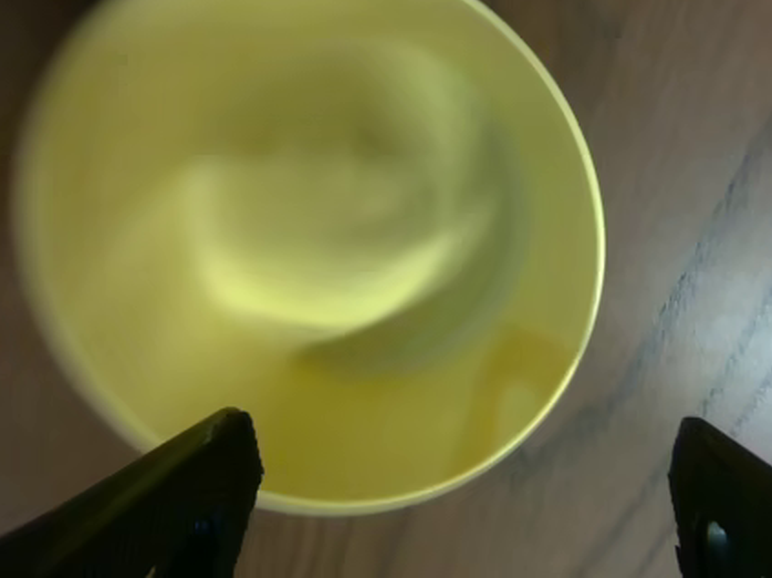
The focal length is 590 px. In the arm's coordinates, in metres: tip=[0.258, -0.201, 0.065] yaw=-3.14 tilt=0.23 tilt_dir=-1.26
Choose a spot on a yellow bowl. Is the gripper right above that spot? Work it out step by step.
Yellow bowl: at (395, 387)
Where the gripper would land: (475, 315)
Gap right in the image ≈ -0.022 m
Gap up in the image ≈ -0.018 m
Image right, in the arm's axes = (cos(yaw), sin(yaw)) = (cos(-3.14), sin(-3.14)) = (-1.000, -0.002)
Image up, in the arm's axes = (-sin(yaw), cos(yaw)) = (0.002, -1.000)
Move = gap right × image right + gap up × image up = -0.022 × (-1.000, -0.002) + (-0.018) × (0.002, -1.000) = (0.022, 0.018) m
Goal = tip + move = (0.258, -0.201) + (0.022, 0.018) = (0.280, -0.183) m
Distance to move = √(0.022² + 0.018²) = 0.028 m
Lined up (within 0.02 m)? 0.028 ≥ 0.02, so no
